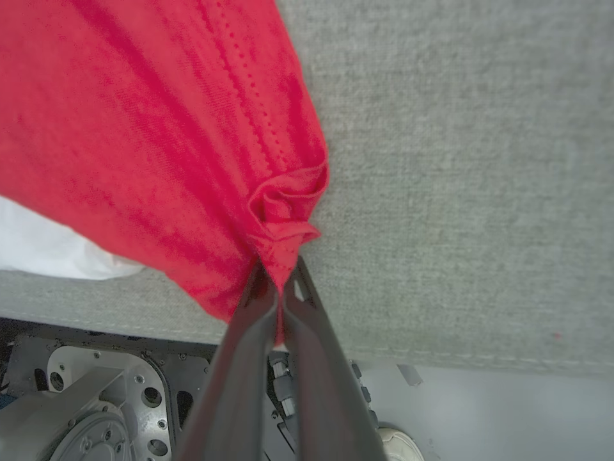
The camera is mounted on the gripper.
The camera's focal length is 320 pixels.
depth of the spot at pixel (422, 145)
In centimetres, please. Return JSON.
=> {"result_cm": 8.5}
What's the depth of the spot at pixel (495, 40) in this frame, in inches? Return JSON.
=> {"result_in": 3.0}
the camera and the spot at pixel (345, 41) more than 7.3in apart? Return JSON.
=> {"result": false}
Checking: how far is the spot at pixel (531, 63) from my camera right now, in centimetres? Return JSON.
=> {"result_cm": 7.7}
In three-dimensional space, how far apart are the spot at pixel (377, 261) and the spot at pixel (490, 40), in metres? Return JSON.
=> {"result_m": 0.060}
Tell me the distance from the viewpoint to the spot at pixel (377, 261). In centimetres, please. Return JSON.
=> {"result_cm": 9.6}
